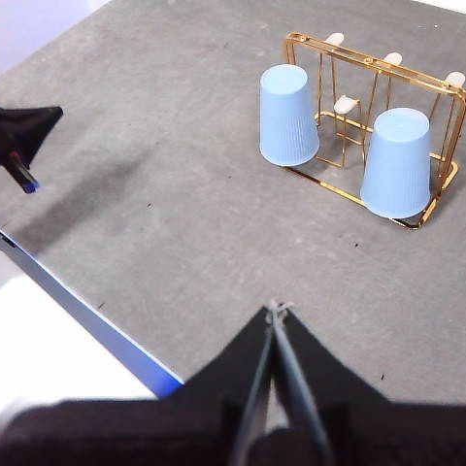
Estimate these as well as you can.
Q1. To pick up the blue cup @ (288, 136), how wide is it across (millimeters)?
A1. Something like 63 mm.

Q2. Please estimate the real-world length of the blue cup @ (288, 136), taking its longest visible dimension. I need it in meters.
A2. Around 0.123 m long.

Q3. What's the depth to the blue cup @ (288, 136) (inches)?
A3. Looks like 21.1 in.

